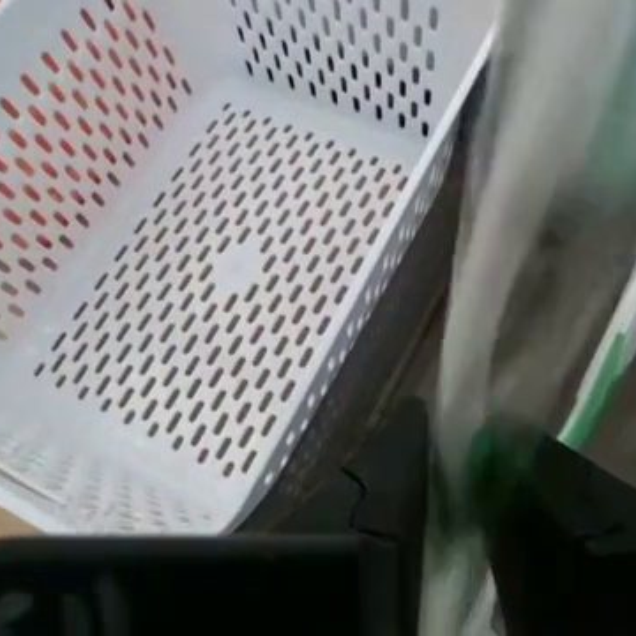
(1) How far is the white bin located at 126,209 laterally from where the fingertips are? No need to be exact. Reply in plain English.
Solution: Compared with the fingertips, the white bin sits off to the side by 5 inches to the left.
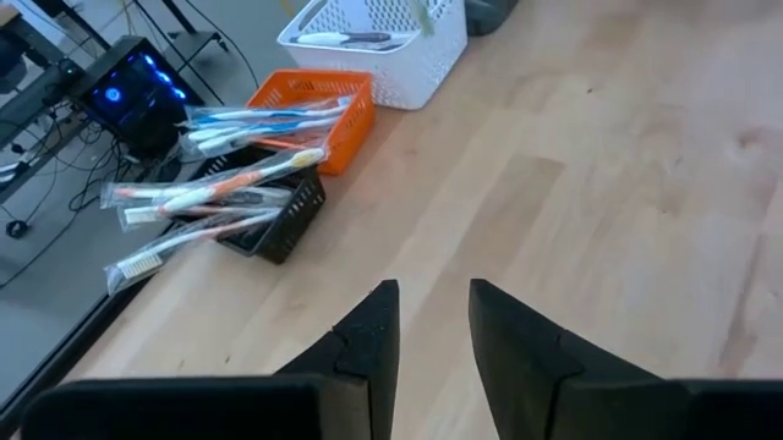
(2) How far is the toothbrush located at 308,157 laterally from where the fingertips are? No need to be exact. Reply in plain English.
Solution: Compared with the fingertips, the toothbrush located at 308,157 sits off to the side by 4 inches to the left.
